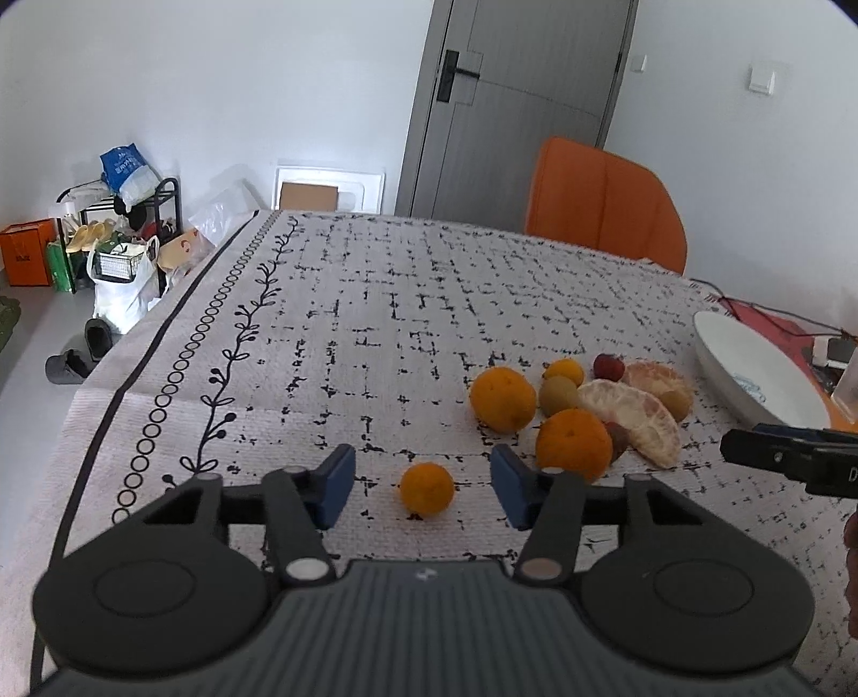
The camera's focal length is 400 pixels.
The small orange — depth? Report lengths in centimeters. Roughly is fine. 17 centimetres
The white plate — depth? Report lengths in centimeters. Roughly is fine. 36 centimetres
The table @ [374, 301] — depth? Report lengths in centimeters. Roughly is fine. 32 centimetres
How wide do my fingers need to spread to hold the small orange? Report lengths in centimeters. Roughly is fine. 3 centimetres
